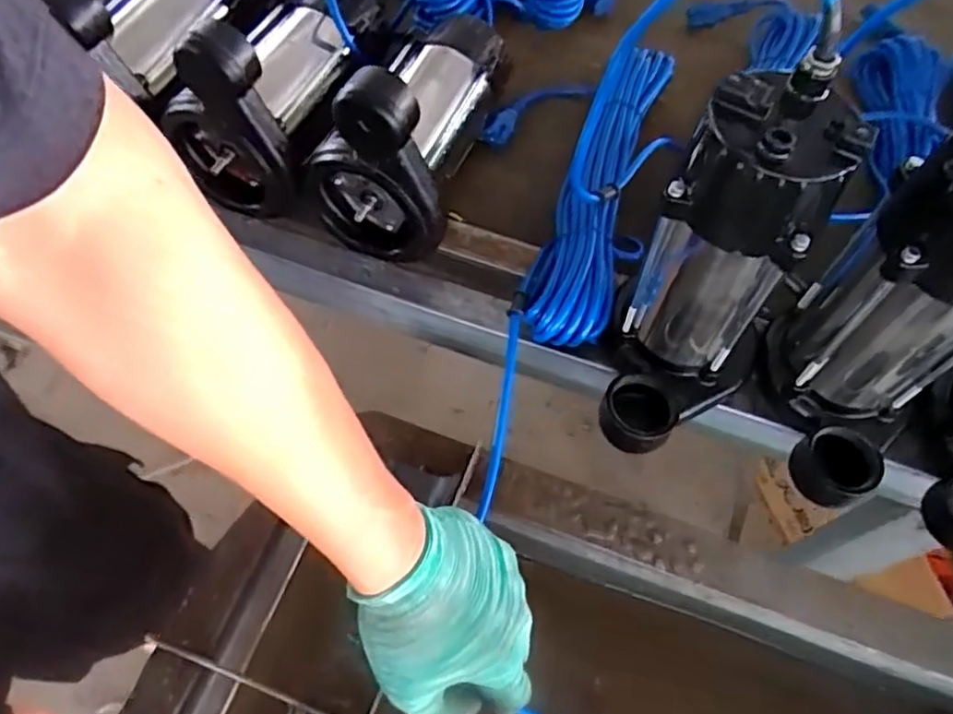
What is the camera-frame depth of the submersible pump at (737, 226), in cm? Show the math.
Opposite edges: (833, 58), (622, 452)
Actual size parallel to the image plane ≈ 29.8 cm
Size in pixels = √((833 - 622)² + (452 - 58)²) = 447 px
Focal length ≈ 670 px
Distance from the camera = focal length × actual size / size in pixels = 670 × 29.8 / 447 = 44.7 cm
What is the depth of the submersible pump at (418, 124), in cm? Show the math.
Opposite edges: (456, 16), (362, 254)
Actual size parallel to the image plane ≈ 21.9 cm
Size in pixels = √((456 - 362)² + (254 - 16)²) = 256 px
Distance from the camera = focal length × actual size / size in pixels = 670 × 21.9 / 256 = 57.3 cm
